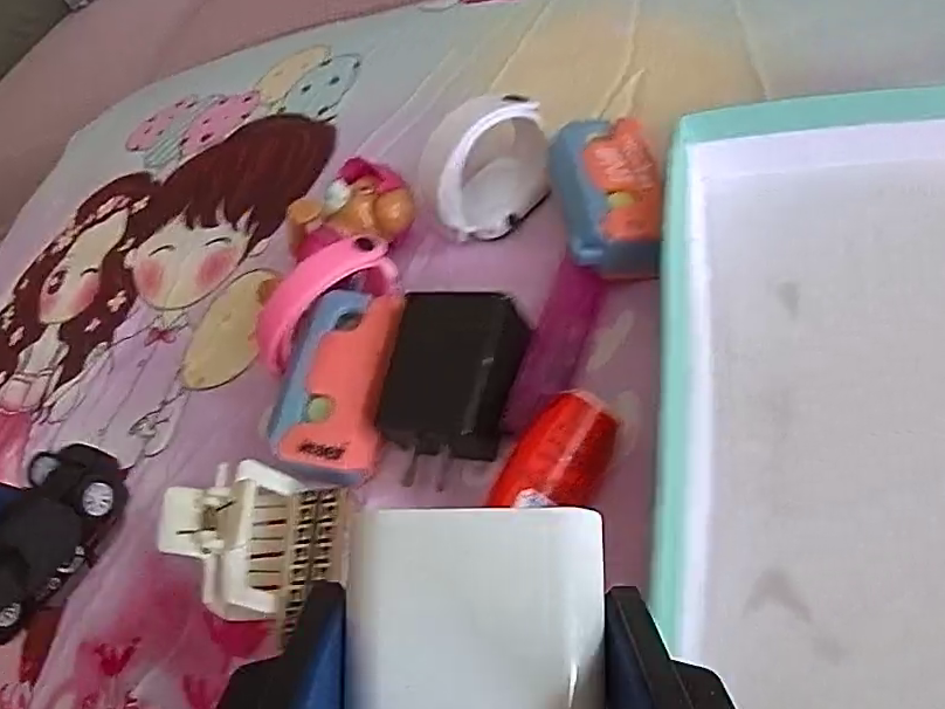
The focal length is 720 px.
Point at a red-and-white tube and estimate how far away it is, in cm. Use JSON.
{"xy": [556, 452], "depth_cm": 20.7}
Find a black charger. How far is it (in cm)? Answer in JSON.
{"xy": [454, 366], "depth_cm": 23.2}
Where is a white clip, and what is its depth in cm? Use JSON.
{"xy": [255, 538], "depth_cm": 21.6}
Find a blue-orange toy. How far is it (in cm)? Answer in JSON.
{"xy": [604, 190], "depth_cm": 24.0}
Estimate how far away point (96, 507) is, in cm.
18.6
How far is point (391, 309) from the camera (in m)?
0.263
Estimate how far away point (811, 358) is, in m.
0.201
